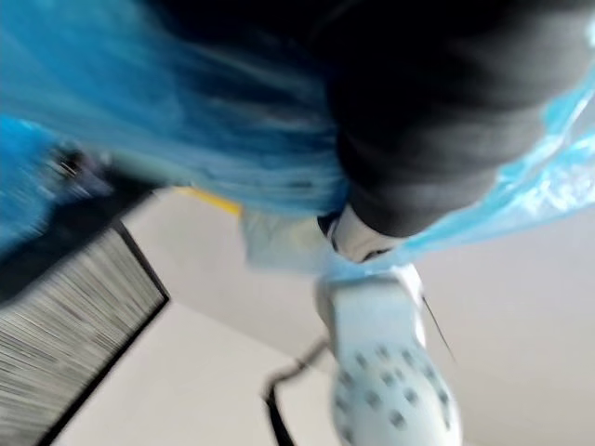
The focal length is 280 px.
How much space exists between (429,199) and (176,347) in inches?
47.08

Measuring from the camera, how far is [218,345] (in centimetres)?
106.5

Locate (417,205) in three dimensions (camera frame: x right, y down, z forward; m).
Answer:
(0.025, -0.005, 0.062)

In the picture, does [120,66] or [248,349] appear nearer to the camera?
[120,66]

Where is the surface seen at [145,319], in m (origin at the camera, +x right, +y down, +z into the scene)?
(-0.624, 0.347, 1.089)

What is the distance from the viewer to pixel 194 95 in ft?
0.238

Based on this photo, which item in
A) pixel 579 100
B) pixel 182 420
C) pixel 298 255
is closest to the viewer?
pixel 579 100

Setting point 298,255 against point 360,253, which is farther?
point 298,255

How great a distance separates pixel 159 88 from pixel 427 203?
72 millimetres

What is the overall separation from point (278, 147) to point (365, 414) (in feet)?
0.499

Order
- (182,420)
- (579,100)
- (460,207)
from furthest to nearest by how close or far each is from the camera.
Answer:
(182,420), (579,100), (460,207)

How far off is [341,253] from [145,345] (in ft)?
3.868

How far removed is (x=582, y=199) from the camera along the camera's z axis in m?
0.176

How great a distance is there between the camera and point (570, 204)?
6.43 inches

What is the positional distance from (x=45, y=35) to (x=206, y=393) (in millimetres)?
1127

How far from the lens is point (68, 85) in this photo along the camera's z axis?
7.5 centimetres

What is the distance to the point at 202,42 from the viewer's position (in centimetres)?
6.2

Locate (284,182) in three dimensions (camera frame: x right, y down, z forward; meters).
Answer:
(-0.007, -0.016, 0.096)

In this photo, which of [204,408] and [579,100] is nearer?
[579,100]

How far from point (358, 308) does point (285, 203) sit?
10.3 centimetres

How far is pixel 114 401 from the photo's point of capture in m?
0.927

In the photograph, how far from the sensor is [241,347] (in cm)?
106.9

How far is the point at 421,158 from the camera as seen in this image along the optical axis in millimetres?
52
